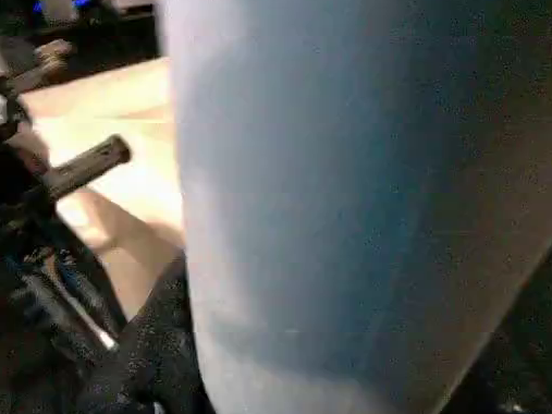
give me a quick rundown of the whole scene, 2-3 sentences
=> A smooth, pale blue-grey object fills most of the frame, very close to the camera and blurry. On the left there's a bar with a cylindrical grip-like end in front of a brightly lit tan surface, with dark clutter around it. The bottom corners are mostly in shadow.
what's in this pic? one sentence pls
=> A blurry close-up of a large, smooth blue-grey object, with a grip-like bar and a bright tan surface behind it on the left.
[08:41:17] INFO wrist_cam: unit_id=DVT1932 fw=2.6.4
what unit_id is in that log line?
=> DVT1932
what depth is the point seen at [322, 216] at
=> 1.8 inches.
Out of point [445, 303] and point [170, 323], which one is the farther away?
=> Point [170, 323].
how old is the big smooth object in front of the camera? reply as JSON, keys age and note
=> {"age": null, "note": "can't tell the object's age from a photo"}
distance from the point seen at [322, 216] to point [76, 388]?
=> 8.8 inches.
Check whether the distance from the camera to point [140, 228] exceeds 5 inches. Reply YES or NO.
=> YES.
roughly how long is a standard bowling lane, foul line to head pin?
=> It's 60 feet, or about 18.3 m.
